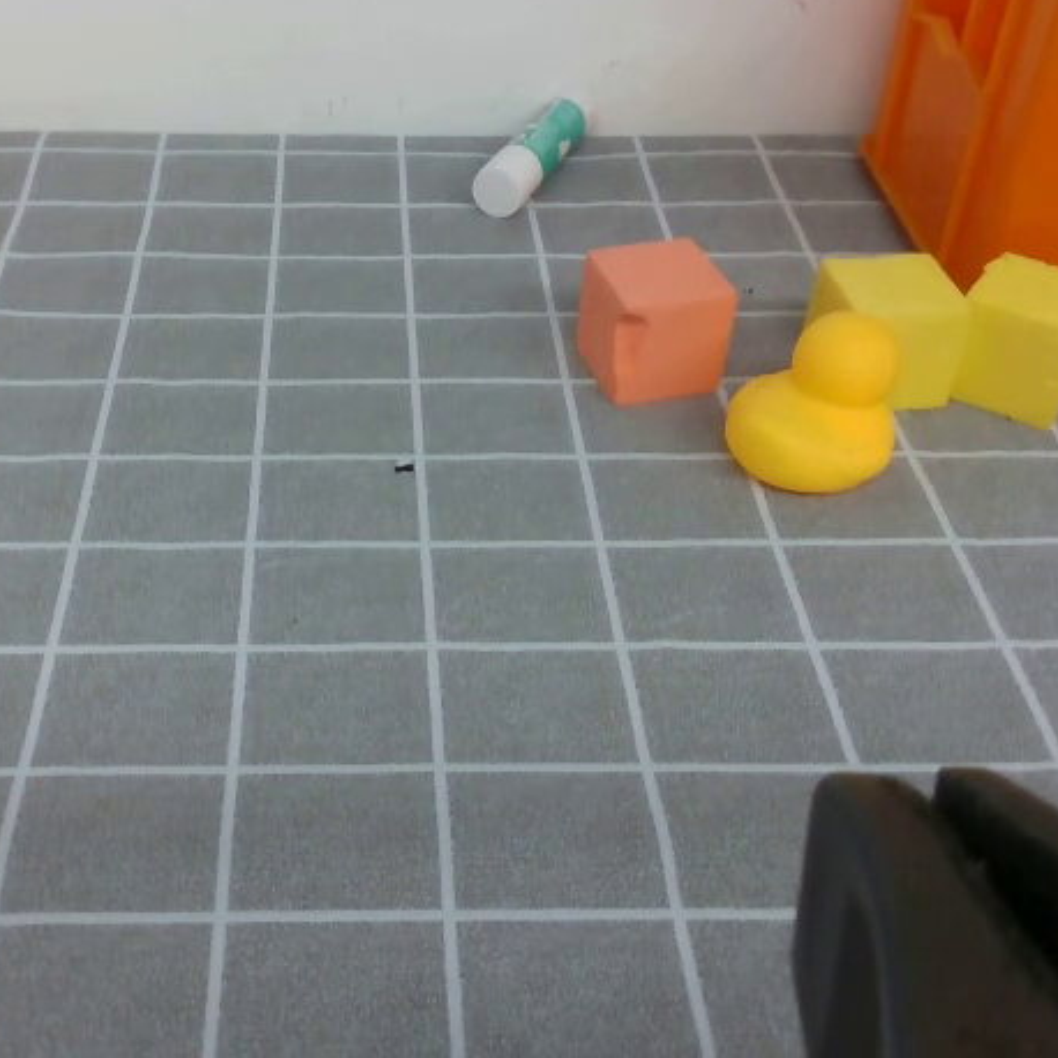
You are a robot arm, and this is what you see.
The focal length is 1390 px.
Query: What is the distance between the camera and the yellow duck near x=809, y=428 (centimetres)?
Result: 40.4 centimetres.
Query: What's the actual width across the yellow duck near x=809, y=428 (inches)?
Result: 1.7 inches.
